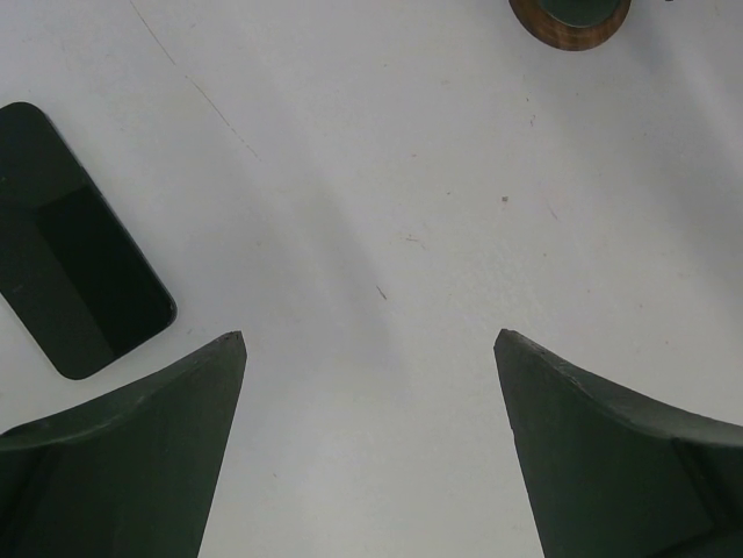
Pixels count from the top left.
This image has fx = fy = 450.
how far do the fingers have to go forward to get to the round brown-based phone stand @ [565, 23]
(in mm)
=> 253 mm
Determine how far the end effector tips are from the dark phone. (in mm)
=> 193 mm
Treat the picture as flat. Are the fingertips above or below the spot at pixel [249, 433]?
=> above
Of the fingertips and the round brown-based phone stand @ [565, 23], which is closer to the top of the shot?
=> the round brown-based phone stand @ [565, 23]
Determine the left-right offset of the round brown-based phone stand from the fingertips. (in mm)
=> 134 mm right
